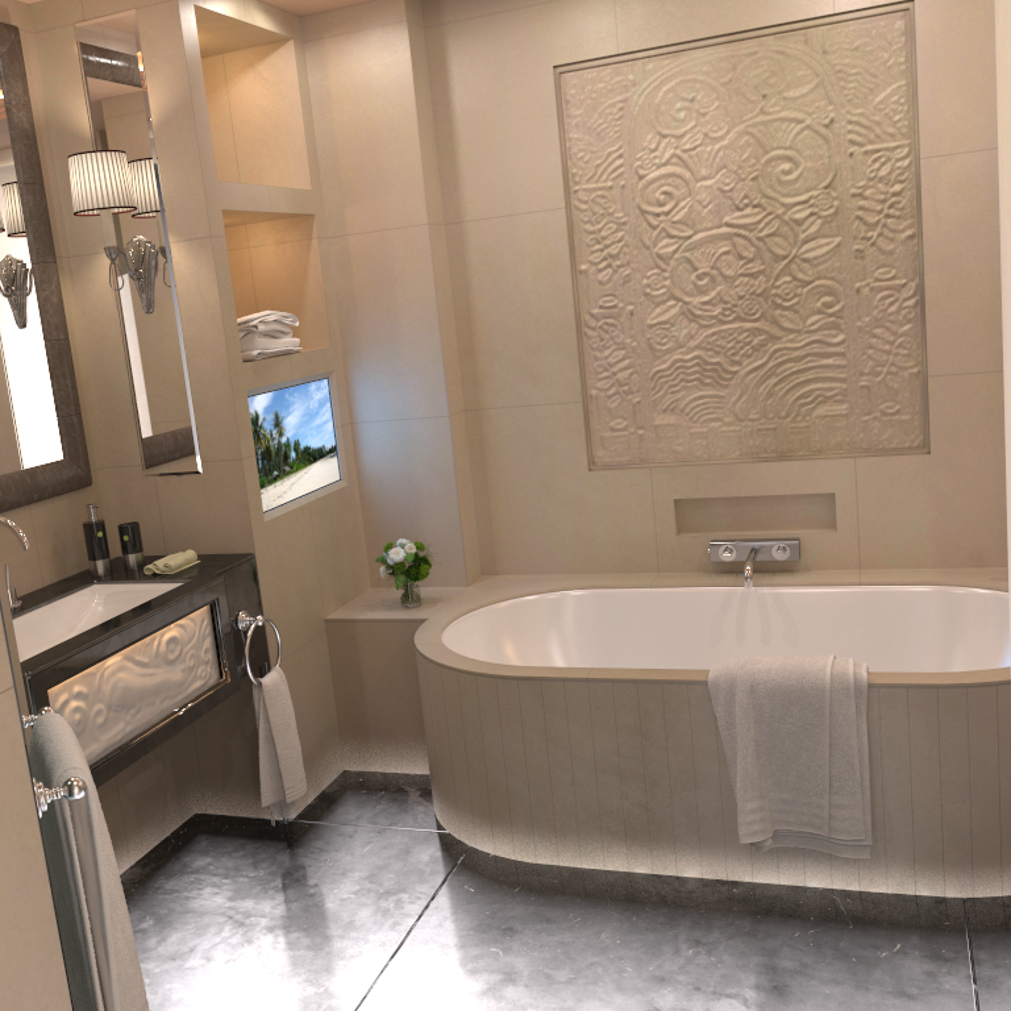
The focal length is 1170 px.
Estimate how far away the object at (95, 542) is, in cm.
338.3
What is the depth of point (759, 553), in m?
3.670
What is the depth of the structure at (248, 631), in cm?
337.4
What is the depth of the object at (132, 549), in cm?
342.6
